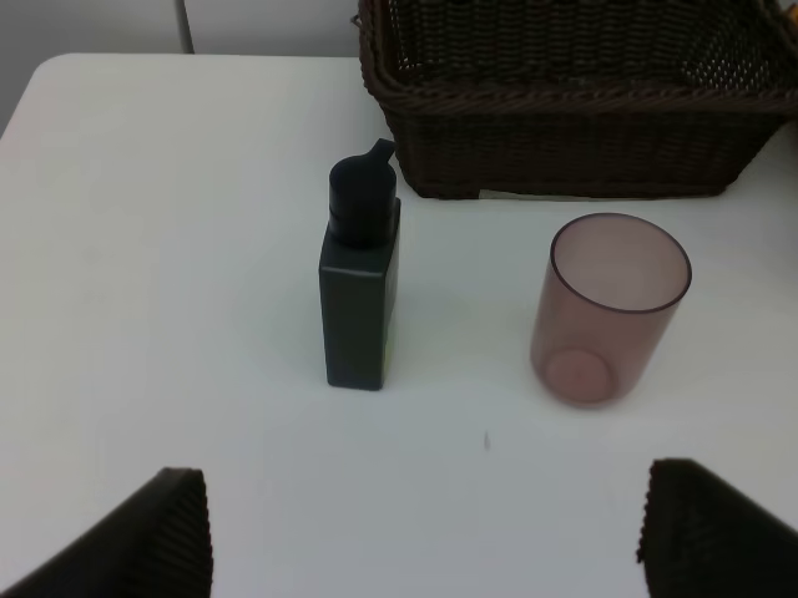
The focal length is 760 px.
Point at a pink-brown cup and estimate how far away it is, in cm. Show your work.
Location: (619, 274)
Edge pixels: (551, 391), (644, 221)
Size in the image = sqrt((644 - 551)^2 + (391 - 221)^2) = 194 px
Actual size ≈ 10.7 cm
Depth = focal length * actual size / size in the image = 760 * 10.7 / 194 = 41.9 cm
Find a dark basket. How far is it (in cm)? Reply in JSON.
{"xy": [596, 99], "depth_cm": 46.2}
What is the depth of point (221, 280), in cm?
49.5
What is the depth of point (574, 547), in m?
0.38
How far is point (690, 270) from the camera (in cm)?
37.3
